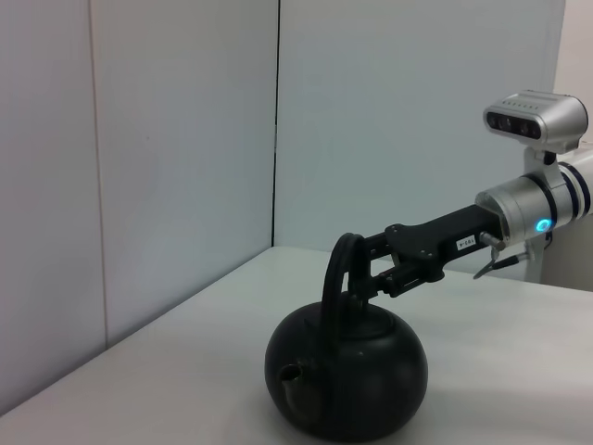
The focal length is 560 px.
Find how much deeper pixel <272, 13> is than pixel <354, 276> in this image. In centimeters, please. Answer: 36.5
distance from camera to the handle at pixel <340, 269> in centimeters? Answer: 42.6
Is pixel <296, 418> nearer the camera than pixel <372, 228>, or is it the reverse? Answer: pixel <296, 418>
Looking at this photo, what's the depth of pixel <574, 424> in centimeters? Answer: 47.9
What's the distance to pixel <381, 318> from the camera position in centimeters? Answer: 46.4
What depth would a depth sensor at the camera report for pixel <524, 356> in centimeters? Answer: 59.4
